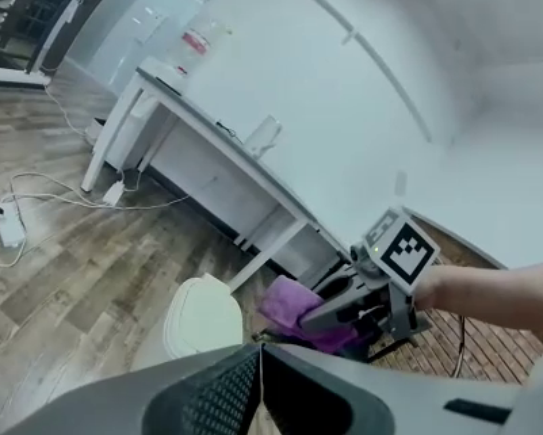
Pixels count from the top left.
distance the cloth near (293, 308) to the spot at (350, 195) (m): 1.77
